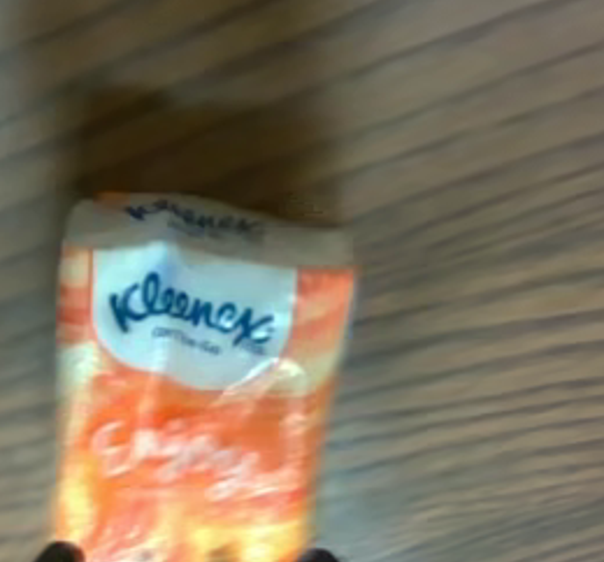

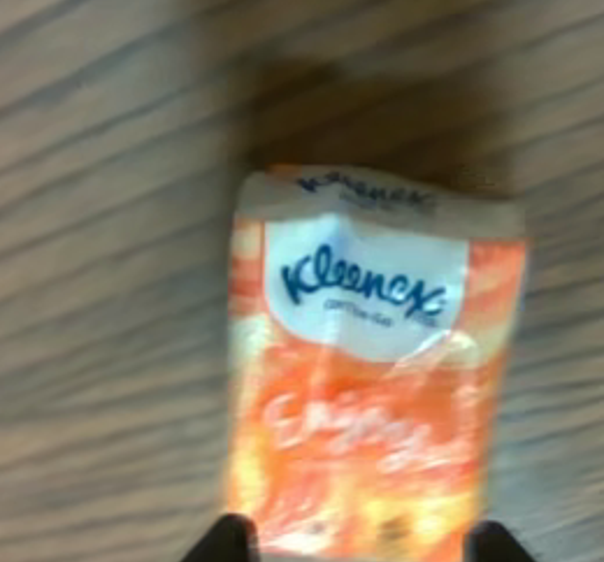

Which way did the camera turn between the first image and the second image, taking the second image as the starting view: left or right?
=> right
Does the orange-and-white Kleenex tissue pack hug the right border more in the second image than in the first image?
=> yes
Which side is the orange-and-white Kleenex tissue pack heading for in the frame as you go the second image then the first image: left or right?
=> left
